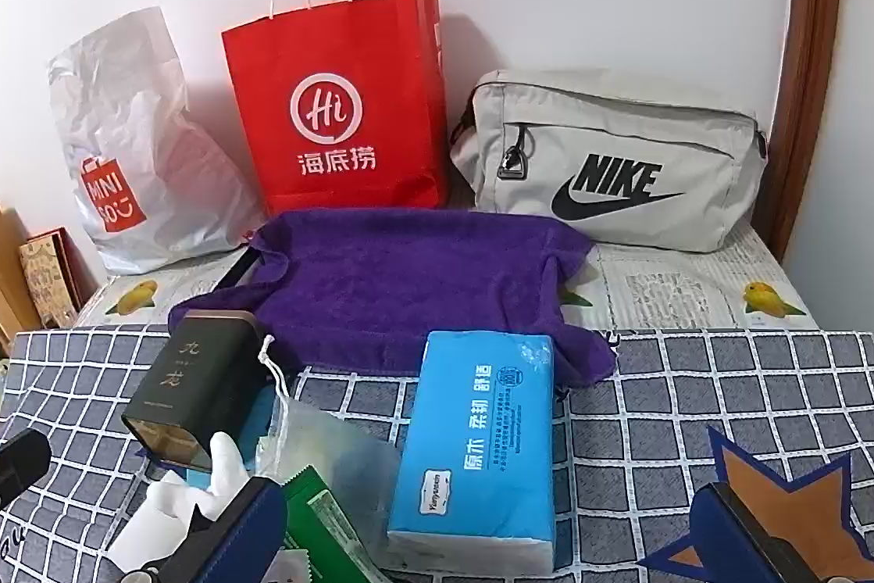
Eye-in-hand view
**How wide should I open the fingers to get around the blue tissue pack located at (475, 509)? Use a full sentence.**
The width across the blue tissue pack located at (475, 509) works out to 8.4 cm.

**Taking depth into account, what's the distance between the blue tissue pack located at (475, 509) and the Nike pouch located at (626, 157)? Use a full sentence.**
Measured in 3D, the distance from the blue tissue pack located at (475, 509) to the Nike pouch located at (626, 157) is 39.6 cm.

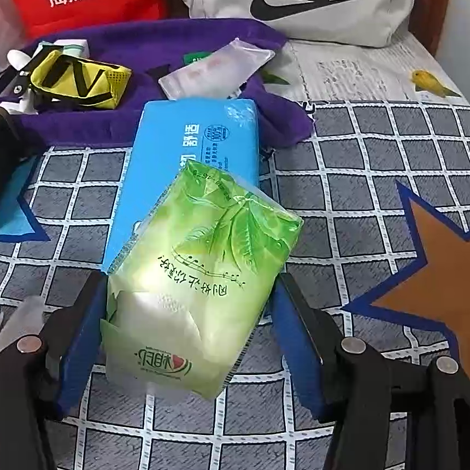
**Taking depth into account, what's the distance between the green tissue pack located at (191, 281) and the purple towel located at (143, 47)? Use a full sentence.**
Measured in 3D, the distance from the green tissue pack located at (191, 281) to the purple towel located at (143, 47) is 39.7 cm.

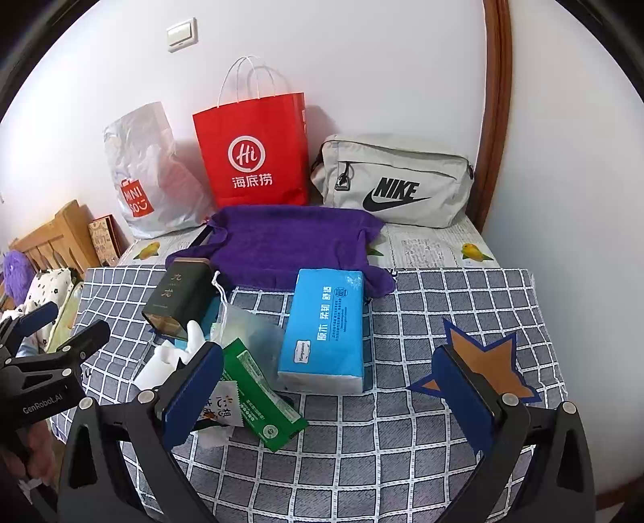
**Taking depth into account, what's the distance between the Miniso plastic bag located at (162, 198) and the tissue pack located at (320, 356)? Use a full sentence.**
Measured in 3D, the distance from the Miniso plastic bag located at (162, 198) to the tissue pack located at (320, 356) is 48.6 cm.

